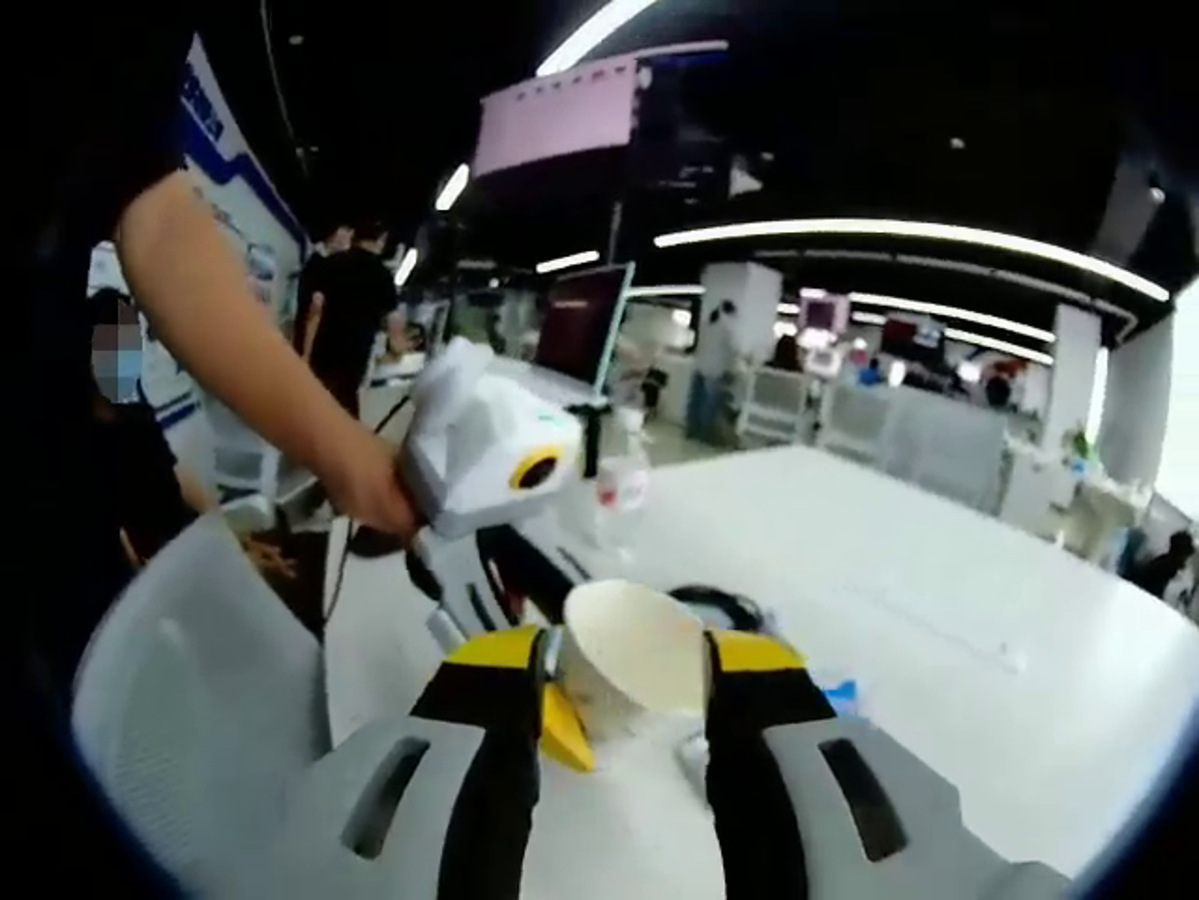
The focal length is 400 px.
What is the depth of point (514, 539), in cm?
21.0
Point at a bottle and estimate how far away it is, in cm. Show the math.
Location: (622, 482)
Edge pixels: (596, 483), (646, 488)
Size in the image = √((646 − 596)² + (488 − 483)²) = 50 px
Actual size ≈ 6.0 cm
Depth = focal length × actual size / size in the image = 400 × 6.0 / 50 = 48.0 cm
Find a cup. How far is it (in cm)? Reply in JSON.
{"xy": [630, 657], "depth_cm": 14.3}
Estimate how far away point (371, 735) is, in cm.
5.1
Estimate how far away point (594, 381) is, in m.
0.664
